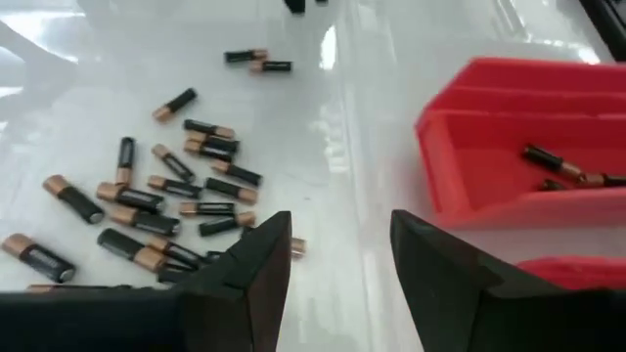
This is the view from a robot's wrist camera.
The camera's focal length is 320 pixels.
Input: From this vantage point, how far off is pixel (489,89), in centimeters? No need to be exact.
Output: 24 centimeters.
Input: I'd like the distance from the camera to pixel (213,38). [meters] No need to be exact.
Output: 0.34 meters from the camera.
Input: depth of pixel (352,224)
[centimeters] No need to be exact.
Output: It's about 26 centimeters away.
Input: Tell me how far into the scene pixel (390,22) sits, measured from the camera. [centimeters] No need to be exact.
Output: I'd estimate 38 centimeters.
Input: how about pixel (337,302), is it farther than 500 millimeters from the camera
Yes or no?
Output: no
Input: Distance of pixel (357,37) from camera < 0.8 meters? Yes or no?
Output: yes
